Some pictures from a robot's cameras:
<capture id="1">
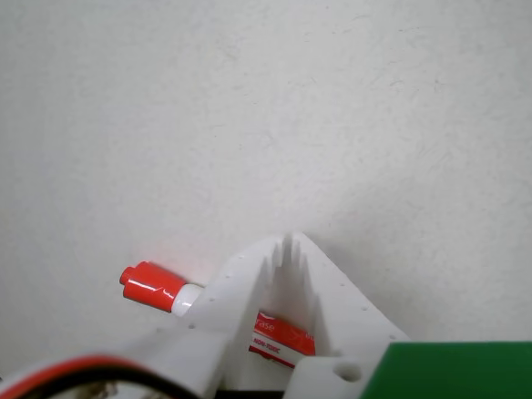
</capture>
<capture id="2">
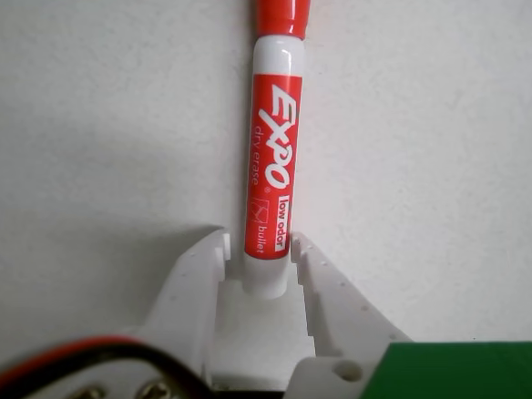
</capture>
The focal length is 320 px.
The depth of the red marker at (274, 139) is 11 cm.
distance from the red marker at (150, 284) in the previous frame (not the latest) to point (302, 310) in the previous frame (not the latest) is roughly 8 cm
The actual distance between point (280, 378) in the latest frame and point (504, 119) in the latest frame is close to 15 cm.
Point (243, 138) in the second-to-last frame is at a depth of 14 cm.
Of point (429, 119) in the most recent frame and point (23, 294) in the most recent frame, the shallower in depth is point (429, 119) in the most recent frame.
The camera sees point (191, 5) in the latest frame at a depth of 11 cm.
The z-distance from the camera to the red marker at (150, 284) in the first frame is 16 cm.
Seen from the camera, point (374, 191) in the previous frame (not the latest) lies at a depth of 13 cm.
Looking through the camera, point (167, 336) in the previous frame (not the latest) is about 7 cm away.
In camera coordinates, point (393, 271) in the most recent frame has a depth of 14 cm.
